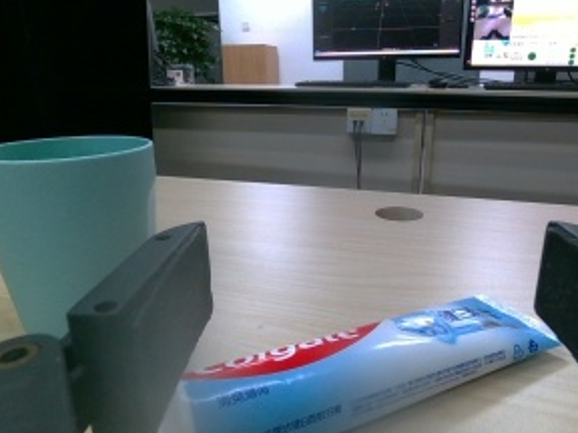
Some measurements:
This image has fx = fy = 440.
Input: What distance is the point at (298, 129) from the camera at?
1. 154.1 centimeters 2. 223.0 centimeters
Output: 1. 154.1 centimeters
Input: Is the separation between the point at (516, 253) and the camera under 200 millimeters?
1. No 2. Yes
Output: 1. No
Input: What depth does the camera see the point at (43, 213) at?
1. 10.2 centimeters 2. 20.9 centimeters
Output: 2. 20.9 centimeters
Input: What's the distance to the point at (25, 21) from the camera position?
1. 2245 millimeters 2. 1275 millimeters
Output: 2. 1275 millimeters
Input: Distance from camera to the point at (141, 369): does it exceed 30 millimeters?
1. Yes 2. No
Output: 1. Yes
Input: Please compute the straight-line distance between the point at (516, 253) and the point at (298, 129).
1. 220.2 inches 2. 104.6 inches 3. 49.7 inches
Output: 3. 49.7 inches
